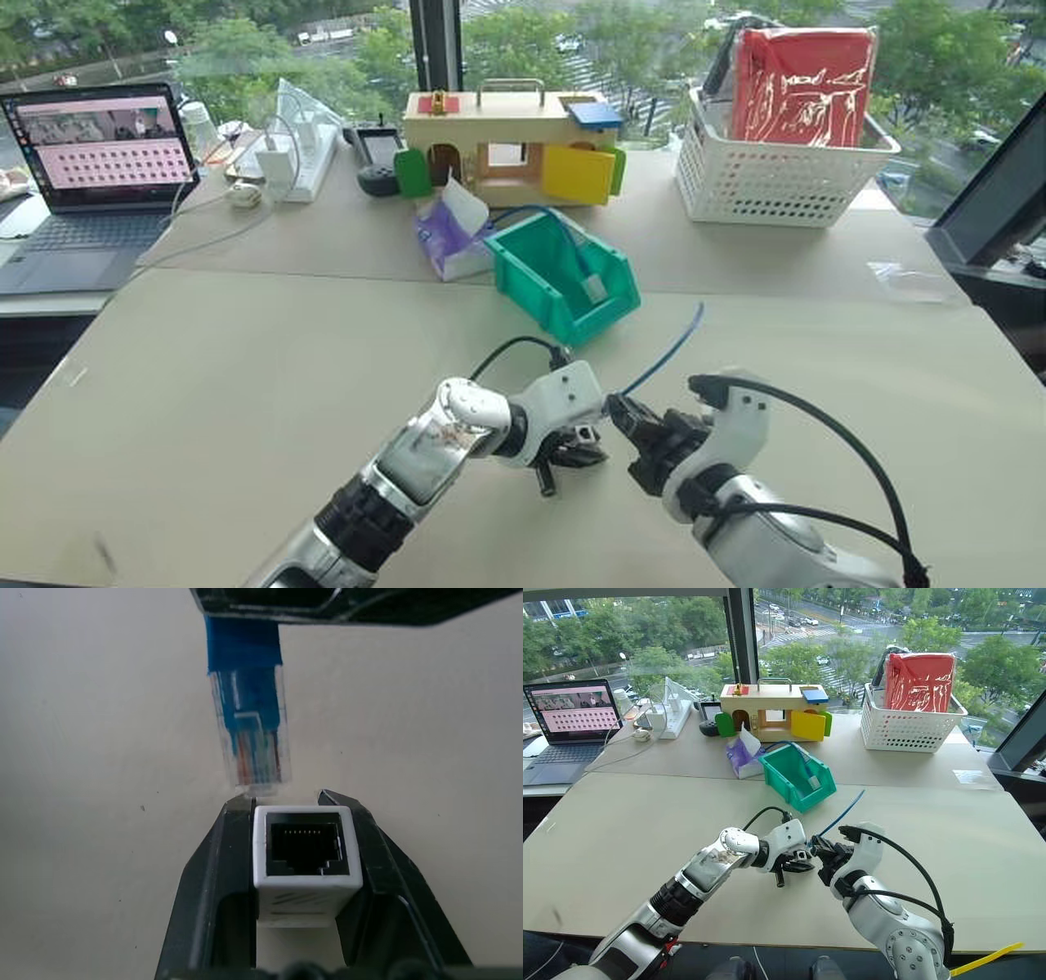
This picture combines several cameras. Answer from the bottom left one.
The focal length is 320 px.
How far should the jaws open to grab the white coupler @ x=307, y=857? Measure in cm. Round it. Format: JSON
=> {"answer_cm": 2}
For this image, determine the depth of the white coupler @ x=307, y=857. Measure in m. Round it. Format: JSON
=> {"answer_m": 0.07}
